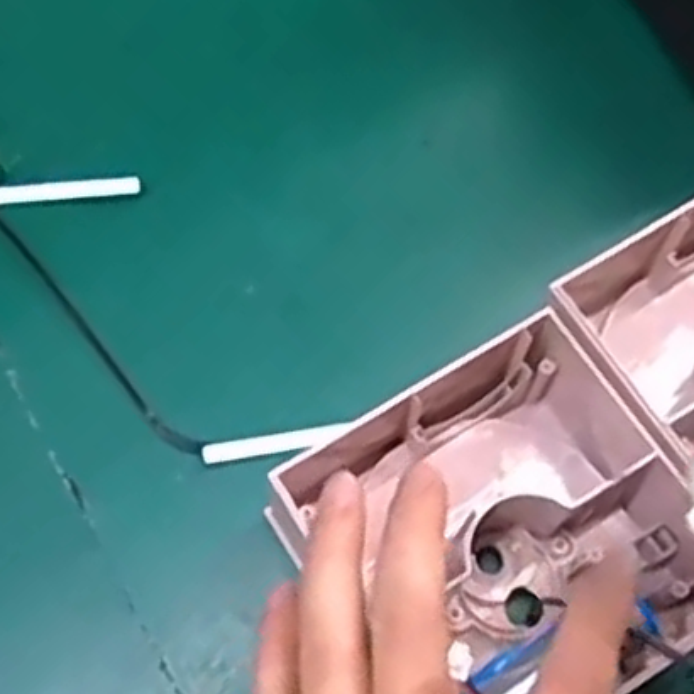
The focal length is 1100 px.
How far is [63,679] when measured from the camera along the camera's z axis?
335mm

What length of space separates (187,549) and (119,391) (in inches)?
2.30

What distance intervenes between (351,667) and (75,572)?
0.114m

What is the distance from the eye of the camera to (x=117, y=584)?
0.345 meters

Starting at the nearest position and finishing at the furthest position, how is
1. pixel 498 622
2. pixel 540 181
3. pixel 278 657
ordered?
pixel 278 657 < pixel 498 622 < pixel 540 181

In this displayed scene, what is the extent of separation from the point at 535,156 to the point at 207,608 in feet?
0.668

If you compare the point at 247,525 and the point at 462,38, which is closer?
the point at 247,525

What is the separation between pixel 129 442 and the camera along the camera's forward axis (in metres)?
0.361

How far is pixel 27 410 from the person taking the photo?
1.198ft

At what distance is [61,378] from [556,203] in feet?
0.617

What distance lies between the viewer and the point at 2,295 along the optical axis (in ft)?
1.239

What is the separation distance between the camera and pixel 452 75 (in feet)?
1.390

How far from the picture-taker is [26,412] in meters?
0.365

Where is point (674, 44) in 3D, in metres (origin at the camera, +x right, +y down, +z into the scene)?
(0.122, -0.113, 0.418)

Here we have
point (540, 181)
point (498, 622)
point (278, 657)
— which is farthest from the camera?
point (540, 181)

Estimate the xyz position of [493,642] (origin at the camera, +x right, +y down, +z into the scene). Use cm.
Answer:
(4.3, 8.7, 33.1)

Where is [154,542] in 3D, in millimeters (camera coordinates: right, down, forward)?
(-61, 62, 349)

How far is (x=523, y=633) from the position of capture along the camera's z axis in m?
0.335

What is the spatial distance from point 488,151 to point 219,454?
154mm

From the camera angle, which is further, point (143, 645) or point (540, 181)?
point (540, 181)

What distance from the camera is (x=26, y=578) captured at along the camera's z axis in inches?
13.60

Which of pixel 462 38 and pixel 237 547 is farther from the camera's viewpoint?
pixel 462 38
